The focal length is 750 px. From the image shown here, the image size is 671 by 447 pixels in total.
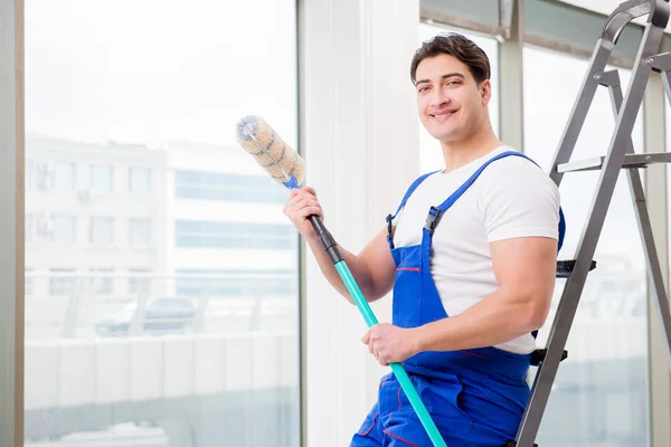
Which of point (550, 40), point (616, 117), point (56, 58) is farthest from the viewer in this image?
point (550, 40)

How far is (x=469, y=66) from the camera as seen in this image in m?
1.63

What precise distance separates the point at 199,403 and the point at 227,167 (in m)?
0.76

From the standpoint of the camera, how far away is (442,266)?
1.56 m

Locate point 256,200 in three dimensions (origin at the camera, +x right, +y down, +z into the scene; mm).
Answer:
(-260, -76, 2484)

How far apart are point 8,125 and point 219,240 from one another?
0.74 metres

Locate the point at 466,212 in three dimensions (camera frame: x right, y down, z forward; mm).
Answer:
(266, -22, 1522)

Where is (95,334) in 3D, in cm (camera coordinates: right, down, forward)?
(-69, 32, 215)

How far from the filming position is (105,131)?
86.5 inches

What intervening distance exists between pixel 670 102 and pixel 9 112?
1625 millimetres

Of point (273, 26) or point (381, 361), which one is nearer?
point (381, 361)

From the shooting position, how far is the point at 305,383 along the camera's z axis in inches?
101

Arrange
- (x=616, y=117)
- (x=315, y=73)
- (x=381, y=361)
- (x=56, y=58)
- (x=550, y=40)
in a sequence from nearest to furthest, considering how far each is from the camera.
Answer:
(x=381, y=361) → (x=616, y=117) → (x=56, y=58) → (x=315, y=73) → (x=550, y=40)

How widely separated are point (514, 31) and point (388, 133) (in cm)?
108

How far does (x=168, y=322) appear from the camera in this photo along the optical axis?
7.48ft

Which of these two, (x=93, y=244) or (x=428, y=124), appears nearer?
(x=428, y=124)

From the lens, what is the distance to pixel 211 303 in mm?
2375

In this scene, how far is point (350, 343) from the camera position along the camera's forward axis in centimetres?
237

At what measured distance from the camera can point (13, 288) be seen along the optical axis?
6.28 feet

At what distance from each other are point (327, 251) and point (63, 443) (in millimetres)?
1023

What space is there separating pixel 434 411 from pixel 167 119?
1292 millimetres

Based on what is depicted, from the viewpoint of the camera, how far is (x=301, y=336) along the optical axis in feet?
8.43

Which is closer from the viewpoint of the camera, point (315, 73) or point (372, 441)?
point (372, 441)
